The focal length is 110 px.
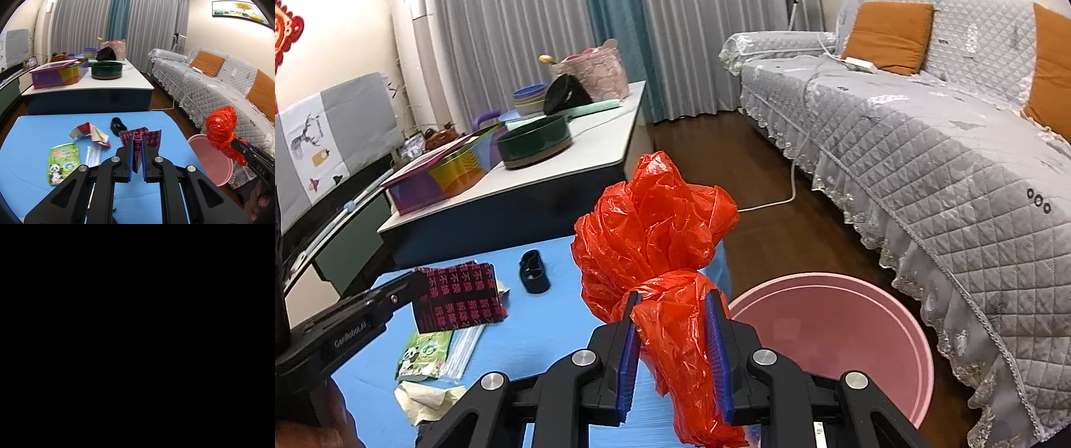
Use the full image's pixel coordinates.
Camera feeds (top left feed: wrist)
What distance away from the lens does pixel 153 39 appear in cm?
182.4

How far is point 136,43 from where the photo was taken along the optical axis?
5.948 ft

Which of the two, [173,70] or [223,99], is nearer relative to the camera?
[223,99]

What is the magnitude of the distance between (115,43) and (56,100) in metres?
0.662

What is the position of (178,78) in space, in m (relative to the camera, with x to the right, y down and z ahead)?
(0.426, -0.354, 1.019)

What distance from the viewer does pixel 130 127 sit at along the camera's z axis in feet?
1.137

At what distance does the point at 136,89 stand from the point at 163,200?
35.5 cm

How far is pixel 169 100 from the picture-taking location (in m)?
1.288

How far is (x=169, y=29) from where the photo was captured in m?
1.713

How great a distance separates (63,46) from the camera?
56.01 inches

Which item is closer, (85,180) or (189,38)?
(85,180)

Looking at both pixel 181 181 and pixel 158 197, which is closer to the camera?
pixel 181 181

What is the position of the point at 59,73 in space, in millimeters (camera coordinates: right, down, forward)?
(-290, -145, 293)

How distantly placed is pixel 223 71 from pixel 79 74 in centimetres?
157.1

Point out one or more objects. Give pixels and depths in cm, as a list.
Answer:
- colourful tin box [58, 75]: 29.7 cm
- low white-topped table [96, 84]: 36.0 cm

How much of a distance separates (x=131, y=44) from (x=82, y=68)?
5.967 ft

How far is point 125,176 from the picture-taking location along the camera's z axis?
63 mm

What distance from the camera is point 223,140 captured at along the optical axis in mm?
146
